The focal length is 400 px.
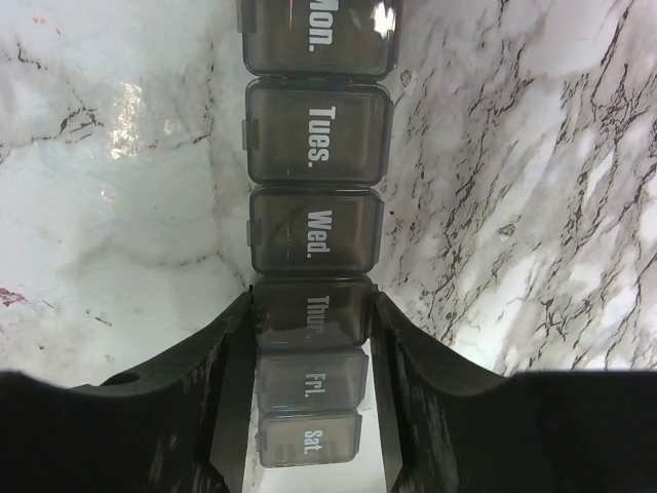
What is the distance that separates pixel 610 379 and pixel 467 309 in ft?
0.46

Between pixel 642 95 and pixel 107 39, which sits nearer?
pixel 107 39

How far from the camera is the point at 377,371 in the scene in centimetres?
12.5

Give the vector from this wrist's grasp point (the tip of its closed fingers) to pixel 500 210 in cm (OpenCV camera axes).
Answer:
(7.0, -3.4, 0.2)

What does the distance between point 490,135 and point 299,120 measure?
0.234ft

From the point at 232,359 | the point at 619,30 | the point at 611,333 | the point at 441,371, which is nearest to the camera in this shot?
the point at 441,371

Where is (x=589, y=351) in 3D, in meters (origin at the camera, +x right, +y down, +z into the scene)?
(0.121, 0.048, 0.186)

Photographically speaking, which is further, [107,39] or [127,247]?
[127,247]

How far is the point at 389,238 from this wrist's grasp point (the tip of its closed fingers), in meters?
0.04

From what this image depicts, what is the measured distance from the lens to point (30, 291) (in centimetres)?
14.1

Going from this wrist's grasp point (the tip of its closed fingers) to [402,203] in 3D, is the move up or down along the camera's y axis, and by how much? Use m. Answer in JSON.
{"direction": "up", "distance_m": 0.036}

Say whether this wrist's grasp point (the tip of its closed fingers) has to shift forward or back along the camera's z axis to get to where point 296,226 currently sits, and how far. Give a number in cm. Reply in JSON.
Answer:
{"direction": "back", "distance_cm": 3.1}

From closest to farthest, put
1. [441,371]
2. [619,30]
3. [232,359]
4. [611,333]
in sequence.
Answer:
[441,371] < [232,359] < [619,30] < [611,333]

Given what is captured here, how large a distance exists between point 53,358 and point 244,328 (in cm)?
9.0

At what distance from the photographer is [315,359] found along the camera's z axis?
139mm

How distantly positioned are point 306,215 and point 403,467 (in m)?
0.07

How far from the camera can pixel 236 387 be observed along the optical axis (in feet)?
0.35

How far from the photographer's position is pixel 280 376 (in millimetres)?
140

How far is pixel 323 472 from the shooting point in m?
0.20

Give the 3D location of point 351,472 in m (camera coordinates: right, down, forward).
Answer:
(0.010, 0.112, 0.199)

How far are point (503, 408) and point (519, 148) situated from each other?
124mm

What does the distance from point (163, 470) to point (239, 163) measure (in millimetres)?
93

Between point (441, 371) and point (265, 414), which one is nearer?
point (441, 371)

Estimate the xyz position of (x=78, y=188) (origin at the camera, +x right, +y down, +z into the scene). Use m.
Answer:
(-0.082, -0.019, 0.129)

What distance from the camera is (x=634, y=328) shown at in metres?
0.18

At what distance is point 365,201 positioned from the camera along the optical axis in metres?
0.12

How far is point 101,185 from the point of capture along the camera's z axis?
0.425 ft
